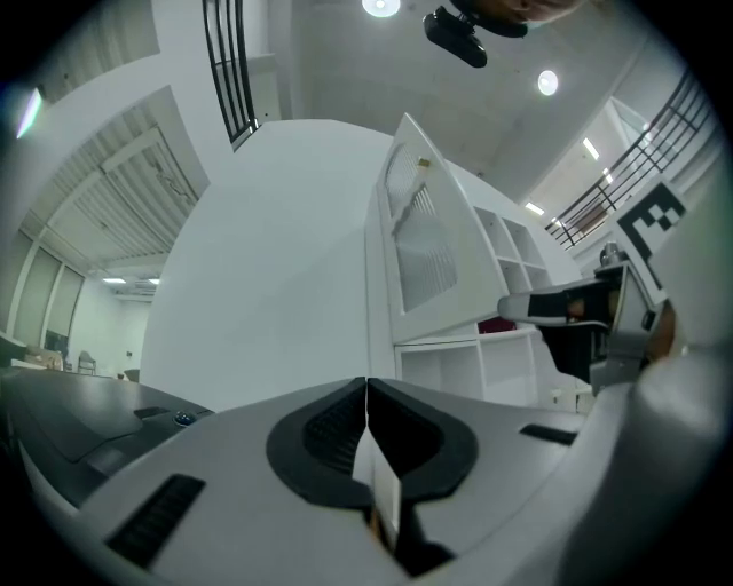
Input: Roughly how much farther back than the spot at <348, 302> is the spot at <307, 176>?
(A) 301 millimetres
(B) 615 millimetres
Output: A
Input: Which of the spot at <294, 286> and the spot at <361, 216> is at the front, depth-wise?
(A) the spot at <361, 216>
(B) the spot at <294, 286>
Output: B
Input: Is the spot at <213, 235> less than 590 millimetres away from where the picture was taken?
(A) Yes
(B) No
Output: B
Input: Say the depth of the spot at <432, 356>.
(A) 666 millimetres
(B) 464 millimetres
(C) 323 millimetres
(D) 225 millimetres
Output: A
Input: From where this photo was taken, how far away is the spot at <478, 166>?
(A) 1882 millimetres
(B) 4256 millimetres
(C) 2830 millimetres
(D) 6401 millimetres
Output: B
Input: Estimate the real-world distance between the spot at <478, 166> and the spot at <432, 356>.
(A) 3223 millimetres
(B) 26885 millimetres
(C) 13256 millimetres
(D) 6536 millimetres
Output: D
